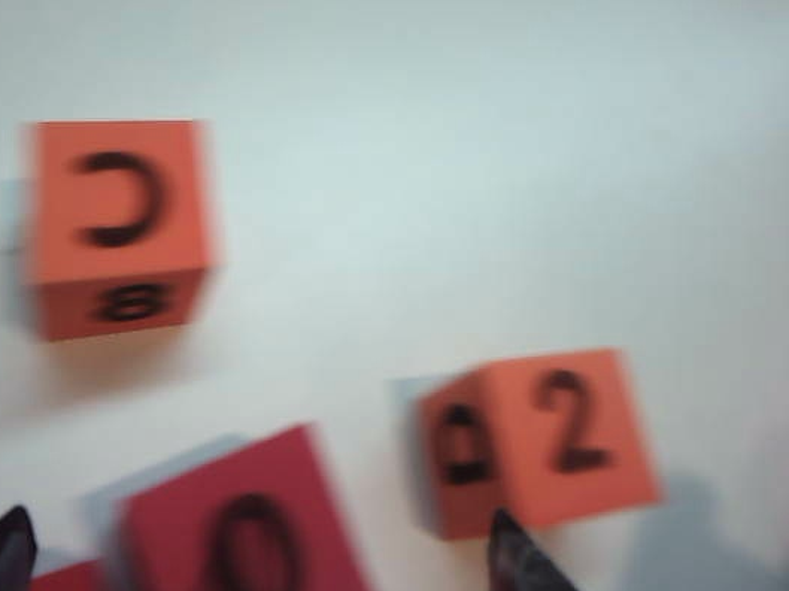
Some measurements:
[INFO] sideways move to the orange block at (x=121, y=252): left by 5 centimeters
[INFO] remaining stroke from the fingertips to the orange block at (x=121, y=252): 10 centimeters
